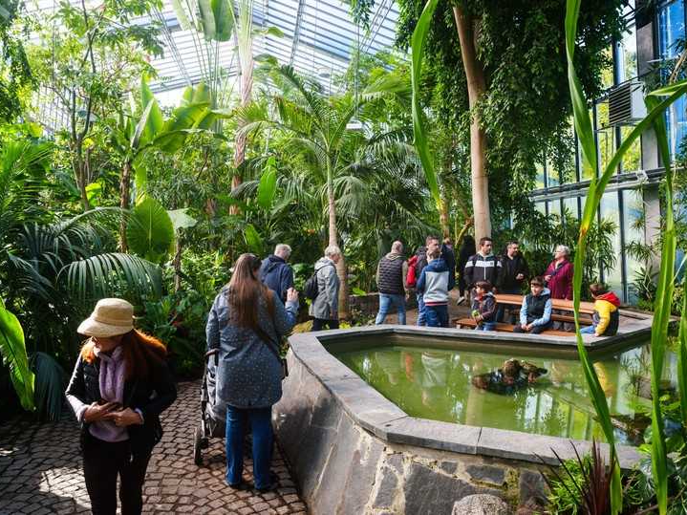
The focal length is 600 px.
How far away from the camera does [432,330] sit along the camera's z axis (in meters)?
5.80

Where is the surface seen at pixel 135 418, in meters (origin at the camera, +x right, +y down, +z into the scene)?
(-0.93, 0.72, 2.69)

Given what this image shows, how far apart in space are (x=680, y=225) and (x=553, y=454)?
7.08 m

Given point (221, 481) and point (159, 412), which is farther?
point (221, 481)

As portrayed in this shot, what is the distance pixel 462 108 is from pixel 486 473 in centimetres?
924

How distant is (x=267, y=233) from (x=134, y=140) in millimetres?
4549

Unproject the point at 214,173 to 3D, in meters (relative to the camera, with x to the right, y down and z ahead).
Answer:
(-2.77, -1.81, 12.91)

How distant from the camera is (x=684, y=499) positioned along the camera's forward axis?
6.76ft

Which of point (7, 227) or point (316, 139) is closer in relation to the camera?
point (7, 227)

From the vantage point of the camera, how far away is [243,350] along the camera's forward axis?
3611mm

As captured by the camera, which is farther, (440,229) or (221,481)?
(440,229)

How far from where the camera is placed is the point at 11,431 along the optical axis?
4811 millimetres

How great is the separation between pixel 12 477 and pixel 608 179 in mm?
4319

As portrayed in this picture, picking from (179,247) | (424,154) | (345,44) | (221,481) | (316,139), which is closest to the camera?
(424,154)

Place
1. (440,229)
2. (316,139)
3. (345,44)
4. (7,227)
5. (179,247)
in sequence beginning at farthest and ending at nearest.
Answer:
(345,44)
(440,229)
(316,139)
(179,247)
(7,227)

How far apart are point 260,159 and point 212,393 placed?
8.48m

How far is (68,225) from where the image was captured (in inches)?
223

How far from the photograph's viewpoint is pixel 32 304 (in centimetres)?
524

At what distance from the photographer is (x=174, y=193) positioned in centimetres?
1127

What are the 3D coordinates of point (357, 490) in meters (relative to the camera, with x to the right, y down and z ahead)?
(0.07, 1.12, 2.88)

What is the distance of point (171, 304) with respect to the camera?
7243 millimetres

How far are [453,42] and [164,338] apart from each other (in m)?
7.40

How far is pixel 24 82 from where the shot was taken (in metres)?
6.78
